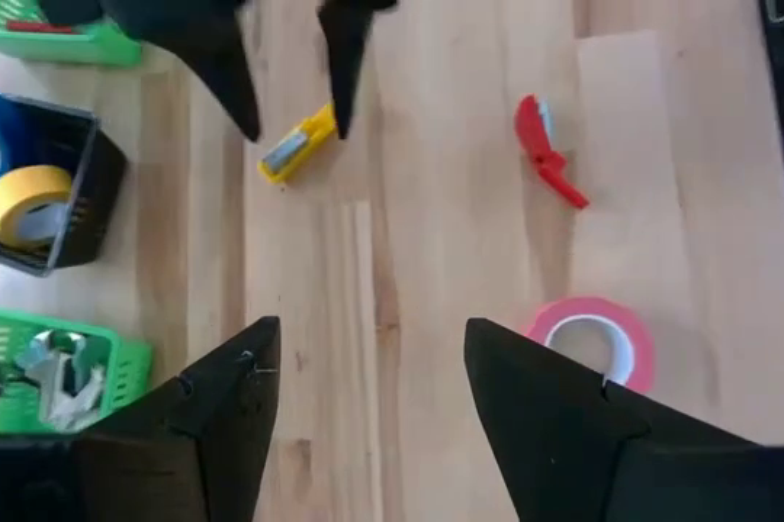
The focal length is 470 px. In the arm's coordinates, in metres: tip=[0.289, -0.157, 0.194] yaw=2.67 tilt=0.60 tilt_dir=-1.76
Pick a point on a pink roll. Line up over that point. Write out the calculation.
Pink roll: at (595, 341)
Going straight down, the gripper lands at: (406, 363)
Gap right in the picture ≈ 0.109 m
Gap up in the picture ≈ 0.012 m
Picture right, in the arm's axes = (cos(yaw), sin(yaw)) = (cos(2.67), sin(2.67)) = (-0.891, 0.454)
Picture up, in the arm's axes = (-sin(yaw), cos(yaw)) = (-0.454, -0.891)
Move = gap right × picture right + gap up × picture up = 0.109 × (-0.891, 0.454) + 0.012 × (-0.454, -0.891) = (-0.103, 0.039) m
New position = tip + move = (0.289, -0.157) + (-0.103, 0.039) = (0.186, -0.118) m
Length of the move = √((-0.103)² + 0.039²) = 0.110 m
Lined up to begin with (within 0.02 m)? 0.110 ≥ 0.02, so no
